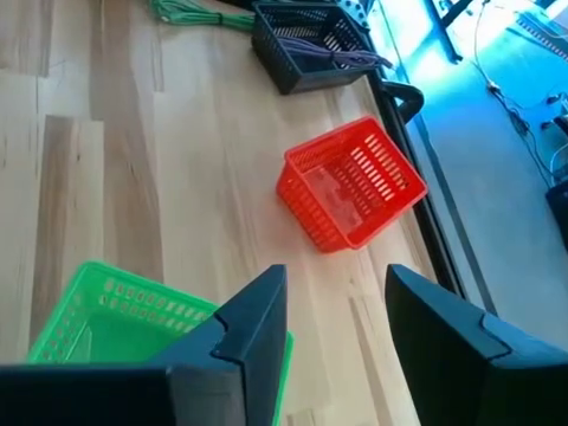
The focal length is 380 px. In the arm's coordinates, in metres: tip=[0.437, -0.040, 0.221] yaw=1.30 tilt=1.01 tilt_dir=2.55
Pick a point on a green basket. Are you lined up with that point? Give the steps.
Green basket: at (114, 318)
Spot straight below the gripper: (181, 388)
Error right in the picture ~ -0.057 m
Error up in the picture ~ 0.041 m
Picture right, in the arm's axes = (cos(yaw), sin(yaw)) = (cos(1.30), sin(1.30)) = (0.267, 0.964)
Picture up, in the arm's axes = (-sin(yaw), cos(yaw)) = (-0.964, 0.267)
Move = error right * picture right + error up * picture up = -0.057 * (0.267, 0.964) + 0.041 * (-0.964, 0.267) = (-0.055, -0.044) m
New position = tip + move = (0.437, -0.040) + (-0.055, -0.044) = (0.382, -0.084) m
Distance to move = sqrt((-0.055)**2 + (-0.044)**2) = 0.070 m
Lined up (within 0.02 m)? 0.070 >= 0.02, so no
